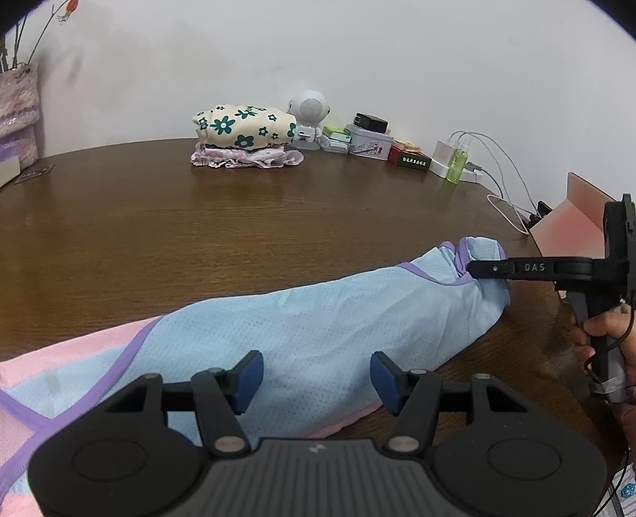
delta depth the white robot-shaped speaker at (308, 115) vs the brown table at (239, 231)?
a. 107.6 cm
b. 40.4 cm
c. 24.8 cm
d. 66.0 cm
c
delta depth the point at (434, 290) vs the point at (301, 339)?
a. 14.5 cm
b. 5.7 cm
c. 9.1 cm
b
delta depth the point at (510, 149) vs the point at (514, 226)?
a. 37.9 cm
b. 25.4 cm
b
delta depth the point at (386, 58) vs the point at (339, 219)?
a. 18.4 cm
b. 4.7 cm
c. 2.4 cm
d. 9.3 cm
a
Is the point at (400, 380) less than 19 cm from the camera?
a. Yes
b. No
a
Find the real distance, not the image one, between the point at (510, 149) and the brown table at (239, 231).
a. 47.9 cm
b. 98.5 cm
b
Q: distance between the white robot-shaped speaker at (308, 115) and the point at (434, 290)?
a. 23.6 cm
b. 47.5 cm
b
What is the distance between the point at (400, 380) and the point at (386, 58), measured point to point?
a. 72.6 cm
b. 129.1 cm
a
